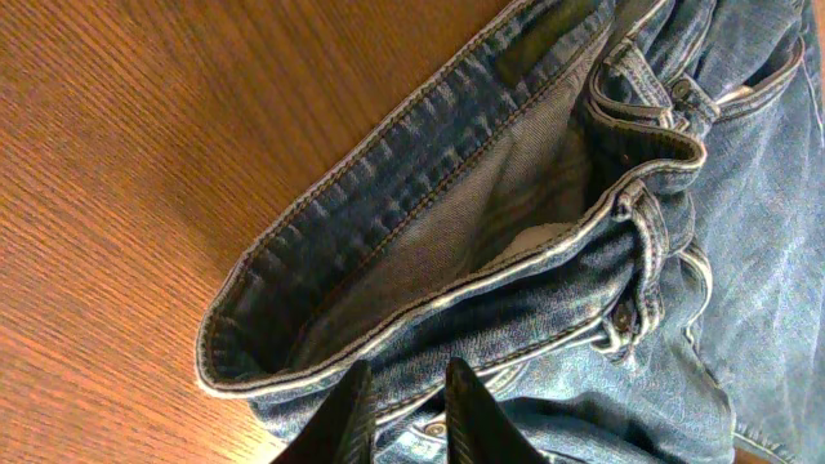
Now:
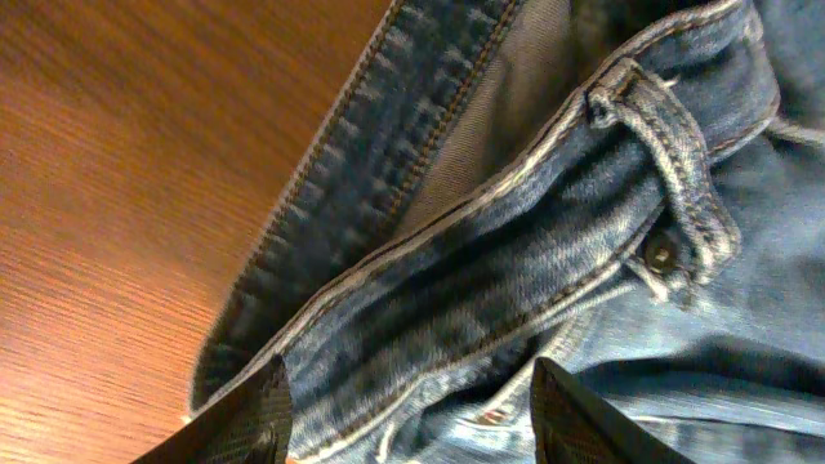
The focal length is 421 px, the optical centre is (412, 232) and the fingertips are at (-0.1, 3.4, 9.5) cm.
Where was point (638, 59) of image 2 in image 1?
[647, 182]
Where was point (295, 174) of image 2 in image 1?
[328, 175]
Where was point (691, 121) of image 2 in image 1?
[666, 233]
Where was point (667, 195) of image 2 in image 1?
[636, 277]
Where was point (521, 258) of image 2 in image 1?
[549, 299]
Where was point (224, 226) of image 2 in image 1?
[245, 201]
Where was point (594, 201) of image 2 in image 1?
[598, 270]
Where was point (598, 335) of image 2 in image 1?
[528, 373]
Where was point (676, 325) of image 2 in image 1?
[574, 377]
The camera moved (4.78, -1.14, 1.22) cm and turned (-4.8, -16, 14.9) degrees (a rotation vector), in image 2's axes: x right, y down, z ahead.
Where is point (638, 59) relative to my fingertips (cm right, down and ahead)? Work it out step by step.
Match in image 1: (647, 182)
Lens distortion: small
Corrected for the turn = (647, 182) rotated by (4.8, 16, -14.9) degrees = (808, 38)
Shift in x = 808 − 638 = 170 px
Pixels from centre = 808 − 412 = 396 px
Depth = (focal length × move right − pixels from centre × move ahead) ÷ shift = (421 × 4.78 − 396 × 1.22) ÷ 170 = (2012.38 − 483.12) ÷ 170 = 1529.26 ÷ 170 = 9.0 cm
Right of the camera = (x − centre x) × depth ÷ focal length = (638 − 412) × 9.0 ÷ 421 = 4.8 cm
Down from the camera = (y − centre y) × depth ÷ focal length = (59 − 232) × 9.0 ÷ 421 = -3.7 cm
Offset = (right, down, depth) − fingertips = (4.8, -3.7, 9.0) − (-0.1, 3.4, 9.5) = (4.9, -7.1, -0.5) cm
If I closed now, would that point be between the fingertips? no
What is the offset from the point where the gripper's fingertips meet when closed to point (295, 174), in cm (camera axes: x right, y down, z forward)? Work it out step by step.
Match in image 1: (328, 175)
Lens distortion: small
Corrected for the turn = (328, 175) rotated by (4.8, 16, -14.9) degrees = (429, 149)
Shift in x = 429 − 295 = 134 px
Pixels from centre = 429 − 412 = 17 px
Depth = (focal length × move right − pixels from centre × move ahead) ÷ shift = (421 × 4.78 − 17 × 1.22) ÷ 134 = (2012.38 − 20.74) ÷ 134 = 1991.64 ÷ 134 = 14.9 cm
Right of the camera = (x − centre x) × depth ÷ focal length = (295 − 412) × 14.9 ÷ 421 = -4.1 cm
Down from the camera = (y − centre y) × depth ÷ focal length = (174 − 232) × 14.9 ÷ 421 = -2.1 cm
Offset = (right, down, depth) − fingertips = (-4.1, -2.1, 14.9) − (-0.1, 3.4, 9.5) = (-4.0, -5.5, 5.4) cm
If I closed now, would that point be between the fingertips? no
